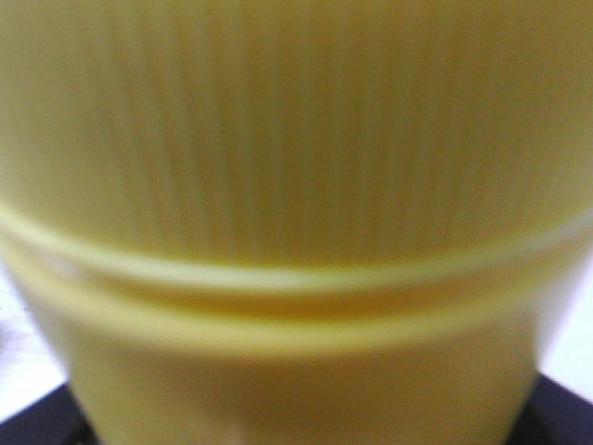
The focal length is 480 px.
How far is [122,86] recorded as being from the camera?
0.245ft

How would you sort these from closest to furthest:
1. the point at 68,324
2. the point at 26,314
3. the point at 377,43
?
the point at 377,43, the point at 68,324, the point at 26,314

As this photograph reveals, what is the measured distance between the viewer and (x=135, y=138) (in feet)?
0.262

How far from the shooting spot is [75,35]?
0.232 feet

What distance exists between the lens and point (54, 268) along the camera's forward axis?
0.101 m

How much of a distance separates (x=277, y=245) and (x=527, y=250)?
0.071 m

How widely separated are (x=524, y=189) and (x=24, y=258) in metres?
0.110

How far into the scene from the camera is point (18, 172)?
0.092 m

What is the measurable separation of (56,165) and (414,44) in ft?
0.214

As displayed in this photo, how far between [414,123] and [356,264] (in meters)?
0.030

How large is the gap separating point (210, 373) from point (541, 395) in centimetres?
4.8

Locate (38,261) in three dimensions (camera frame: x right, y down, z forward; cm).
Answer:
(-5.5, 0.8, 10.3)

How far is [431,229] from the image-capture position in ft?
0.314

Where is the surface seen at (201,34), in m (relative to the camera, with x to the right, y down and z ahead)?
(-0.014, -0.027, 0.069)

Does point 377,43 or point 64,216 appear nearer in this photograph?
point 377,43

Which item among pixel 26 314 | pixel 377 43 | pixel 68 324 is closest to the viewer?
pixel 377 43

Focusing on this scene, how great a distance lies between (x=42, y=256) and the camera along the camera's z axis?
10.2 centimetres

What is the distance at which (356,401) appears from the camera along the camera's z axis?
0.239 ft

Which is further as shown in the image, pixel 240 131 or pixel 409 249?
pixel 409 249

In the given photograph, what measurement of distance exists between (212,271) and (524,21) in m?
0.068

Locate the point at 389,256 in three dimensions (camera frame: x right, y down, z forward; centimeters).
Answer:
(1.8, 0.7, 9.5)

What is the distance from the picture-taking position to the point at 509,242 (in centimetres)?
11.7
